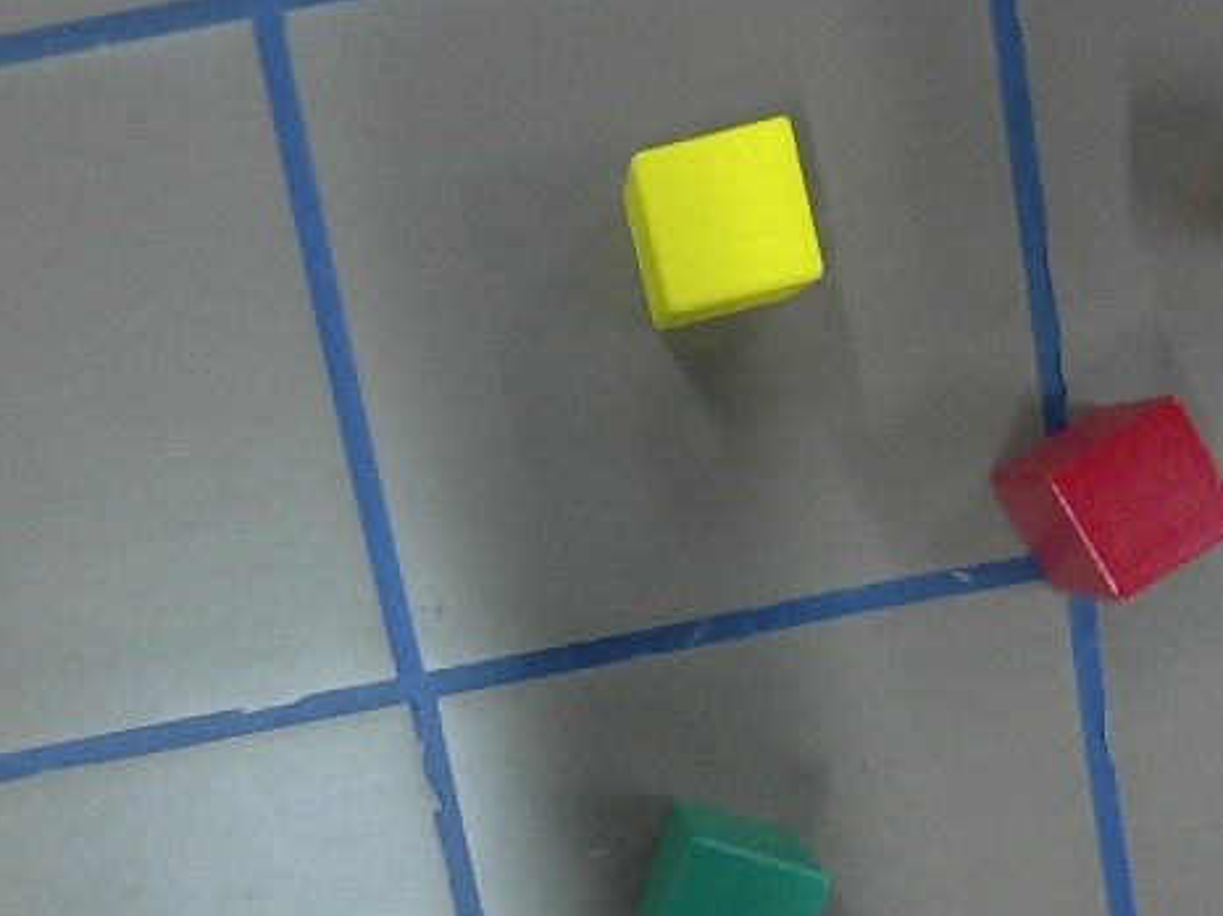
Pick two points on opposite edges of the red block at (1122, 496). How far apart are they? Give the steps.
Real span ≈ 6.4 cm
Edges: (1032, 552), (1205, 447)
Span in pixels = √((1205 - 1032)² + (552 - 447)²) = 202 px
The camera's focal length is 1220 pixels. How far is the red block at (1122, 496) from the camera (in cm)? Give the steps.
Depth = focal length · real span / span in pixels = 1220 · 6.4 / 202 = 38.7 cm
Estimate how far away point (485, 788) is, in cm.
44.5
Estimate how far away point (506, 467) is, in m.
0.43
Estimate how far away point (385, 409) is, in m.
0.42
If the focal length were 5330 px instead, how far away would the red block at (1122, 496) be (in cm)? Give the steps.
Depth = focal length · real span / span in pixels = 5330 · 6.4 / 202 = 168.9 cm
